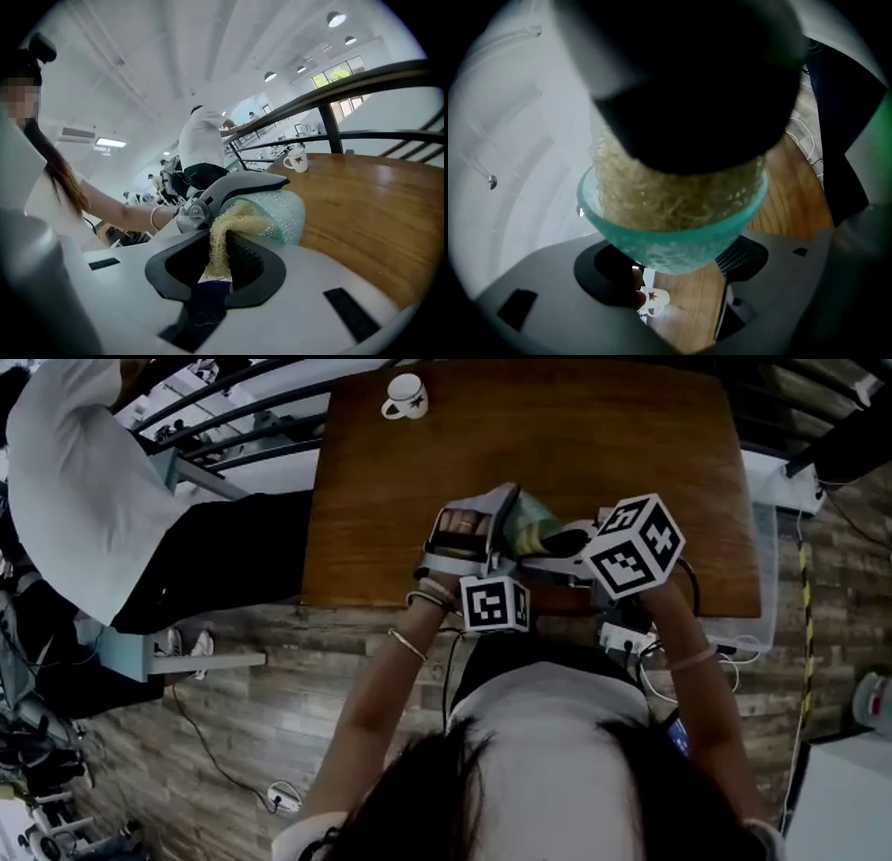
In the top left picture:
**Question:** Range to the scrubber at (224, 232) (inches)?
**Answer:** around 3.7 inches

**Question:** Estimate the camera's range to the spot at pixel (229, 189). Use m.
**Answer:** around 0.124 metres

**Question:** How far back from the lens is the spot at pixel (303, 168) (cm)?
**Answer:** around 38.2 centimetres

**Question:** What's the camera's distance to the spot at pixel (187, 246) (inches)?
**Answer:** around 2.7 inches

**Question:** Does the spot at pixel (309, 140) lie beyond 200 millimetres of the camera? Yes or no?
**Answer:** yes

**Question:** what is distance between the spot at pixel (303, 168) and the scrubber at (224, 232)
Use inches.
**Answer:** around 18.4 inches

